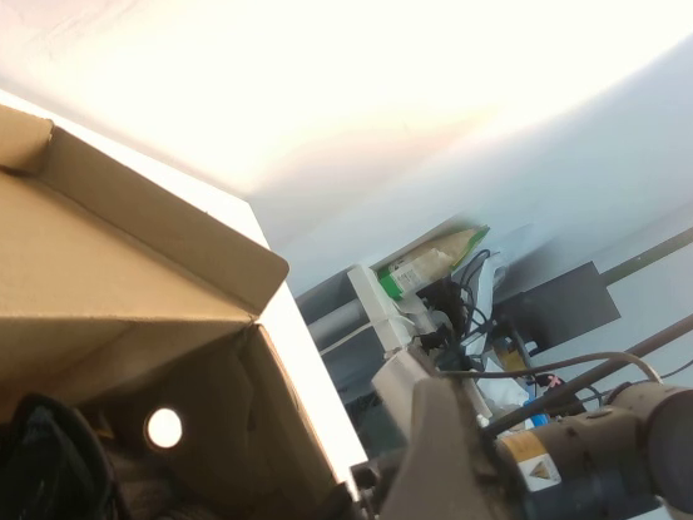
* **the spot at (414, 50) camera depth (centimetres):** 87
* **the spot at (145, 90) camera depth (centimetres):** 72
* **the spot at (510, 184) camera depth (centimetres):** 145
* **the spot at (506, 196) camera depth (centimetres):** 150
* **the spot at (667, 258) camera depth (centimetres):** 235
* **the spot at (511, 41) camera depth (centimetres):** 96
